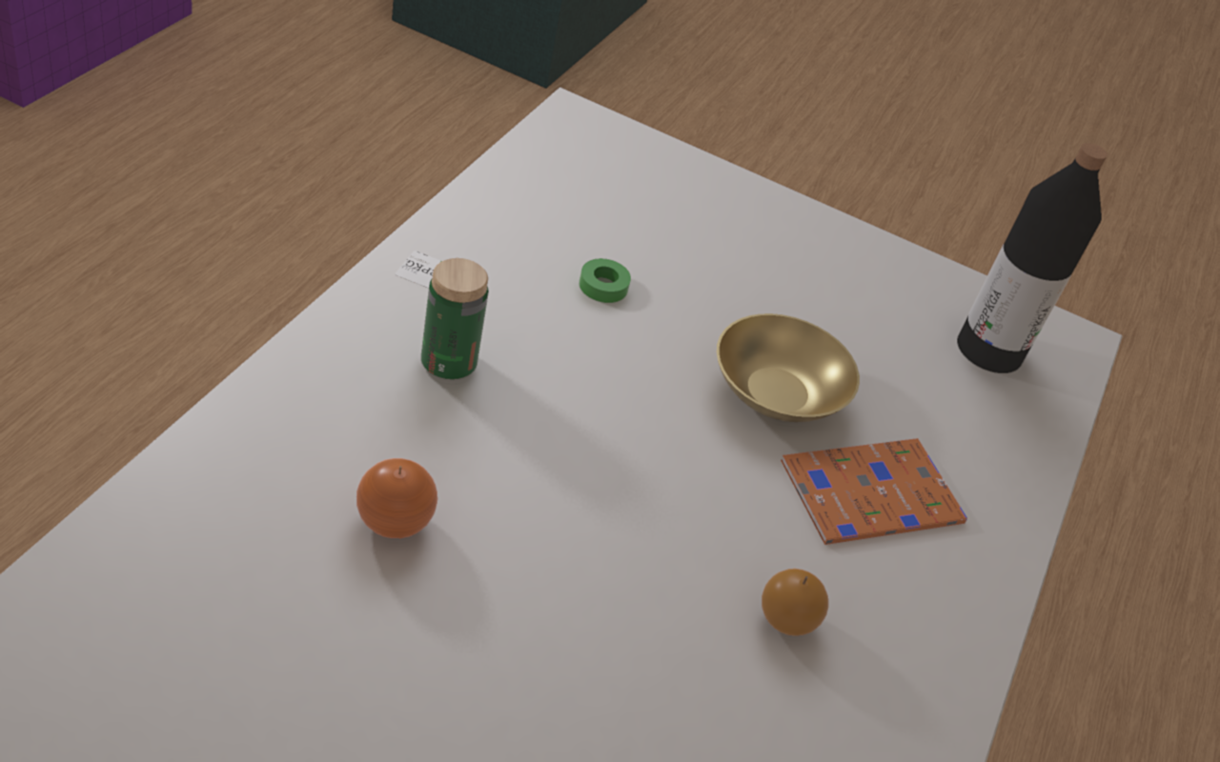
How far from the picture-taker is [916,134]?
3786 millimetres

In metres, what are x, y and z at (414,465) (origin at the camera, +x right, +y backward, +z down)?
(-0.192, -1.295, 0.083)

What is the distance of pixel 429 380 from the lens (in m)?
1.478

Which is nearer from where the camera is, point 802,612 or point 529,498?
point 802,612

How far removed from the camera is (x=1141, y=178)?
151.28 inches

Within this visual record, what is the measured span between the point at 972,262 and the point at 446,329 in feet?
7.434

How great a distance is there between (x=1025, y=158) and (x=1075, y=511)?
4.497ft

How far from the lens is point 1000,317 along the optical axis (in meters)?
1.617

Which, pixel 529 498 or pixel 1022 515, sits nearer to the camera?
pixel 529 498

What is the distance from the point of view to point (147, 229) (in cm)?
290.2

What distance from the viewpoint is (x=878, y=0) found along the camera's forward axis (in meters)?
4.351

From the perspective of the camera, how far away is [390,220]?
3.076 m

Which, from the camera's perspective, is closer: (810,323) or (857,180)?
(810,323)

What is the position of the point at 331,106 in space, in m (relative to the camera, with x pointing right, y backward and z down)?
(-0.709, -3.358, -0.700)

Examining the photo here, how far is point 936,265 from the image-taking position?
5.948 ft

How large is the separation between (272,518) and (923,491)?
0.709 m

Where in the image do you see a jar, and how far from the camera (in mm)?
[455,318], 1413 mm

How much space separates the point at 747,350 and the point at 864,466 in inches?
8.06

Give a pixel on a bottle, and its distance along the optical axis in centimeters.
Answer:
(1034,265), 155.5 centimeters
